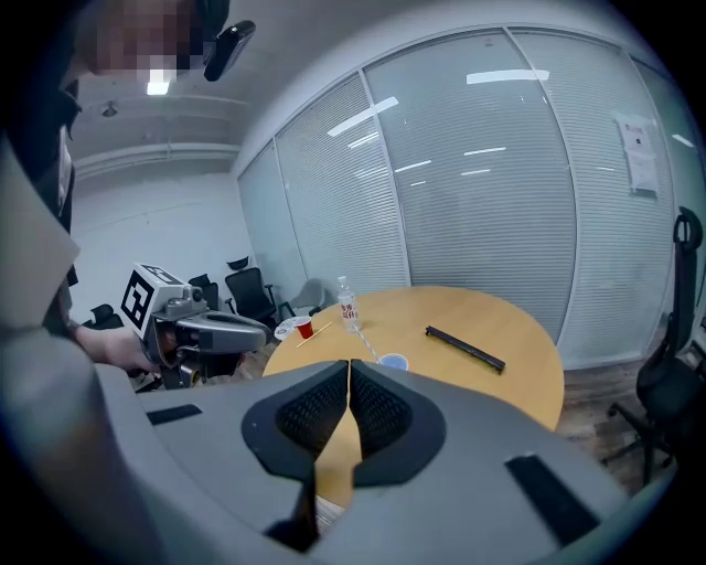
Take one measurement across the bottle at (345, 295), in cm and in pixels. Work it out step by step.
Actual size ≈ 22.3 cm
Endpoints: (341, 276), (353, 331)
Size in pixels = √((353 − 341)² + (331 − 276)²) = 56 px
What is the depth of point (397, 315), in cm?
70.9
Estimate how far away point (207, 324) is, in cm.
14.2
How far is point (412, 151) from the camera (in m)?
0.83
